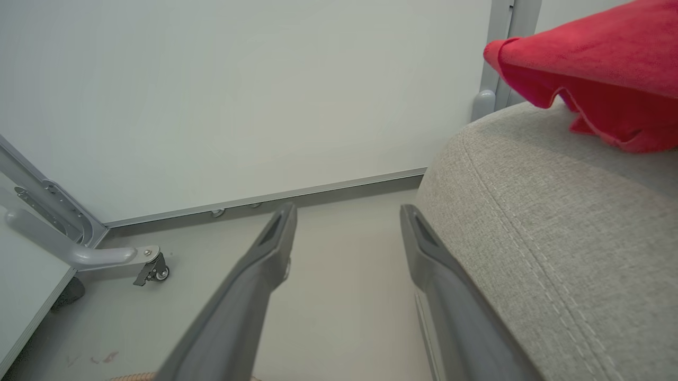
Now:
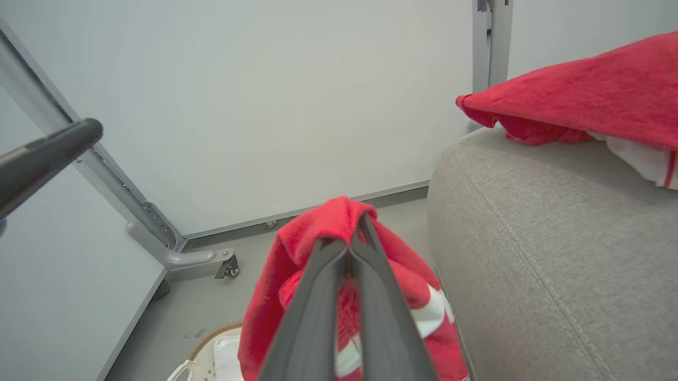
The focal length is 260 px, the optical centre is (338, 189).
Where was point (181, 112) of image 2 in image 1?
[69, 58]
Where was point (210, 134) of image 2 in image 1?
[114, 92]
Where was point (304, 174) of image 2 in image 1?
[254, 155]
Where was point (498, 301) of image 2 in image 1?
out of view
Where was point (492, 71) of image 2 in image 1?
[515, 29]
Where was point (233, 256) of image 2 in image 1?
[159, 256]
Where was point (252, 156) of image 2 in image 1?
[179, 126]
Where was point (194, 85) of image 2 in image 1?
[81, 17]
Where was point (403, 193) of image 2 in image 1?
[382, 184]
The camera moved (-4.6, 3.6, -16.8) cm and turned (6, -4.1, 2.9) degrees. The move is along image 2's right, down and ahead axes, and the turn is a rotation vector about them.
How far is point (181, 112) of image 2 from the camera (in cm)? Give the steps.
Match in image 1: (69, 58)
Lens distortion: too large to triangulate
Depth ≈ 62.6 cm
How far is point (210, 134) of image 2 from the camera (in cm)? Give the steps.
Match in image 1: (114, 92)
Lens distortion: too large to triangulate
Depth ≈ 66.0 cm
